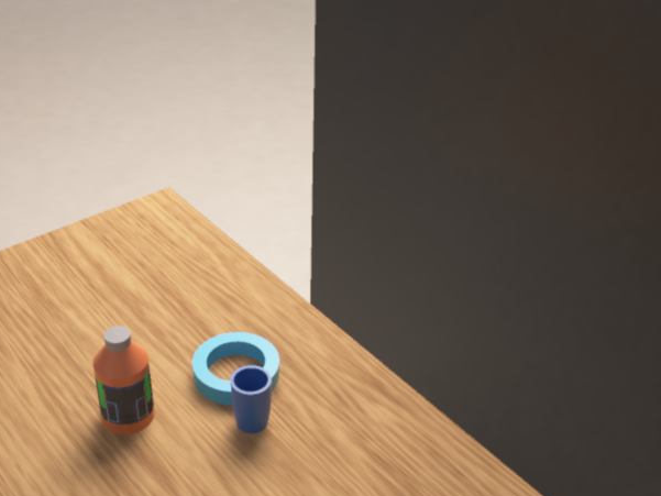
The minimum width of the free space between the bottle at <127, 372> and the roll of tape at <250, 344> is 61 millimeters.
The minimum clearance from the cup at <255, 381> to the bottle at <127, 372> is 97 millimeters.
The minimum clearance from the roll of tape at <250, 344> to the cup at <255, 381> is 9 millimeters.
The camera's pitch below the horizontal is 36 degrees.
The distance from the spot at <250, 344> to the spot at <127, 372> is 204 millimeters.
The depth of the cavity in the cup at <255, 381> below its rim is 63 millimeters.
